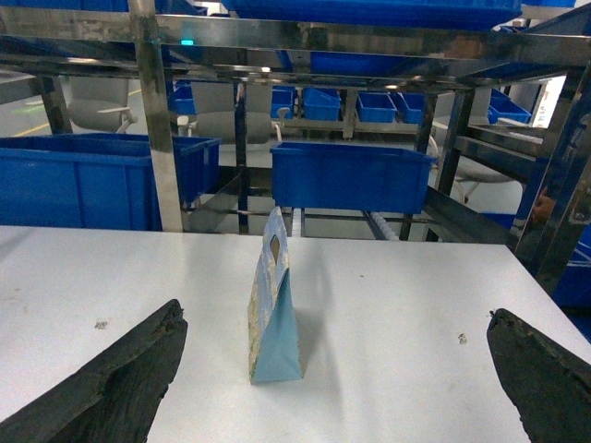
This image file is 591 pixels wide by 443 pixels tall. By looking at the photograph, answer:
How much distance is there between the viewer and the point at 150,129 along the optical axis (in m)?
0.586

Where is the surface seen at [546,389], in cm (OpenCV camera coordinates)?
(5.2, 3.5, 7.9)

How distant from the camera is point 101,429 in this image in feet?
0.215

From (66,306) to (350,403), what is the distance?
0.389 metres

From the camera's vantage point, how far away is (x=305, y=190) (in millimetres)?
1058

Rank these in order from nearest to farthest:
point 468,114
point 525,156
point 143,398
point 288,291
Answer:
1. point 143,398
2. point 288,291
3. point 525,156
4. point 468,114

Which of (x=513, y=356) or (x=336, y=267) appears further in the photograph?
(x=336, y=267)

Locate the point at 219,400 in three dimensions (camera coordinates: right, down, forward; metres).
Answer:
(-0.085, 0.177, 0.381)

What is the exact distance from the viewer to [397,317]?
1.636ft

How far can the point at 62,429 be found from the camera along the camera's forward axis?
2.32 inches

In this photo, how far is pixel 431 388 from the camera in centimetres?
40.2

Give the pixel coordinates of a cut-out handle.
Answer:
(275, 245)

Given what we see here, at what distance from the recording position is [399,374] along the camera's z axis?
41.7cm

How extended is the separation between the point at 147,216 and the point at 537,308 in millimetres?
699

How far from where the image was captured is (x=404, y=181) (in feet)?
3.421

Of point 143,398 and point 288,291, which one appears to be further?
point 288,291

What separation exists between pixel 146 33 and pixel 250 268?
0.372 meters

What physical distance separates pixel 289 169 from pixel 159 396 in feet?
3.195
